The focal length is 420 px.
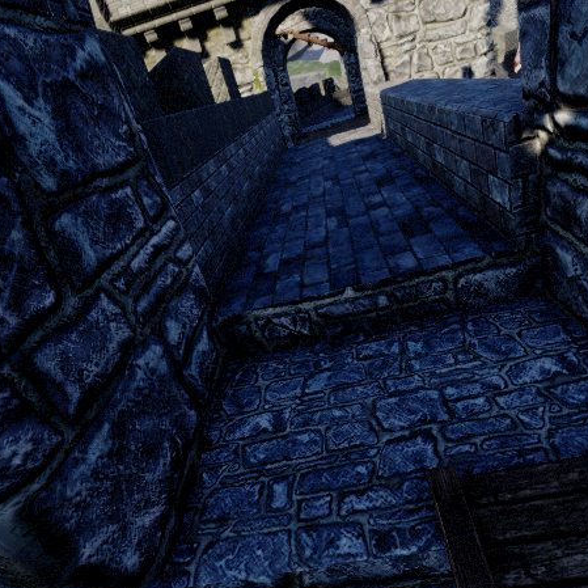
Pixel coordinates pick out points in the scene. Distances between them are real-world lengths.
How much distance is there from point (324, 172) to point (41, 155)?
6.53m

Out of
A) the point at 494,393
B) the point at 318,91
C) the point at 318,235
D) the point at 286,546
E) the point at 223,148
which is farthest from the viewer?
the point at 318,91

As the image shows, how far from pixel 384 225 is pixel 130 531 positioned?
3.57 metres

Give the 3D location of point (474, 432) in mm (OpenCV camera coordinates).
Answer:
(1081, 820, 2505)

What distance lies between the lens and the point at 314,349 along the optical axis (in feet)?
12.2

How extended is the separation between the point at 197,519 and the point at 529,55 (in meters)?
3.63

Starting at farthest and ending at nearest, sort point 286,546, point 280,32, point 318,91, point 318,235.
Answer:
1. point 318,91
2. point 280,32
3. point 318,235
4. point 286,546

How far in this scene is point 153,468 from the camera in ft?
7.90

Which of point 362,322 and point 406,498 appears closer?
point 406,498

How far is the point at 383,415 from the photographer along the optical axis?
2.83 m

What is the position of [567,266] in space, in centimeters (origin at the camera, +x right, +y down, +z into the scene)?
(195, -20, 290)

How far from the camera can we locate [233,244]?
4962 mm

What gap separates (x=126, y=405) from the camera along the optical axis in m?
2.28

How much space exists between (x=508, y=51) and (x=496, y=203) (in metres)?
32.1

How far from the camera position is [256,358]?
3.86 meters

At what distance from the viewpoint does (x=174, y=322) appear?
3.01m

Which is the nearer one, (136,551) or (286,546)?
(136,551)

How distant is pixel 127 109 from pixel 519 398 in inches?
130

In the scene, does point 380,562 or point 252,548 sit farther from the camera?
point 252,548

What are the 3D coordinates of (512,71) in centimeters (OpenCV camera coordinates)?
(2593, -2642, 4729)

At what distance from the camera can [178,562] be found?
93.8 inches

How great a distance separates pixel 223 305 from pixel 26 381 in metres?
2.28

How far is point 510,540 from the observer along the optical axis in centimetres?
194
